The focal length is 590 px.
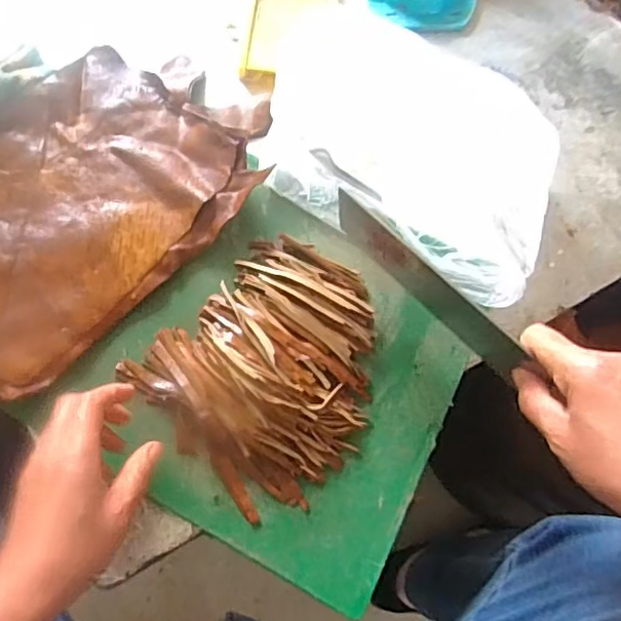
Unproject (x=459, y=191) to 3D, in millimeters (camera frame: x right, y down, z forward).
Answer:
(135, -112, 576)

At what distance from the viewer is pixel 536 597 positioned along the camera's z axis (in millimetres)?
467

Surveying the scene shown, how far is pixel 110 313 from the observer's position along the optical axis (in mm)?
487

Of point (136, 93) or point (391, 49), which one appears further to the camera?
point (391, 49)

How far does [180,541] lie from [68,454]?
0.462ft

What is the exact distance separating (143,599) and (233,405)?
0.507 metres

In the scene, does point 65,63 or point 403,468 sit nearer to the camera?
point 403,468

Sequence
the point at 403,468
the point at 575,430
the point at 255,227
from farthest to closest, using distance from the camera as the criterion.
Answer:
1. the point at 255,227
2. the point at 403,468
3. the point at 575,430

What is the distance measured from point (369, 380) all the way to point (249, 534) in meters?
0.157

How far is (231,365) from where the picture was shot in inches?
18.15

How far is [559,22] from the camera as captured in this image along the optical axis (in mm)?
704

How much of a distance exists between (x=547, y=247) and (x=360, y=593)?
0.362 m

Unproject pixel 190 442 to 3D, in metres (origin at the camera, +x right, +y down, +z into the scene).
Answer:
(-0.100, 0.108, 0.472)

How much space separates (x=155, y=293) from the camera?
51.1cm

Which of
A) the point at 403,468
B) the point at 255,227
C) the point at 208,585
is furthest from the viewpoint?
the point at 208,585

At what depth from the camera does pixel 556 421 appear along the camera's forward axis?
1.274 ft

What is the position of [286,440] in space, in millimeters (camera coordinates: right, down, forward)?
(-21, 102, 466)

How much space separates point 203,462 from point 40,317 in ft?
0.606

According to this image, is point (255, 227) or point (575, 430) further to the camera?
point (255, 227)

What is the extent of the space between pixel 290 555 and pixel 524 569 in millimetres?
188

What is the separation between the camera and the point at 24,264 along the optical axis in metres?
0.492

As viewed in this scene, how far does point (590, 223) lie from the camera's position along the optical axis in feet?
2.009

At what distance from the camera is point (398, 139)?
61.1 centimetres
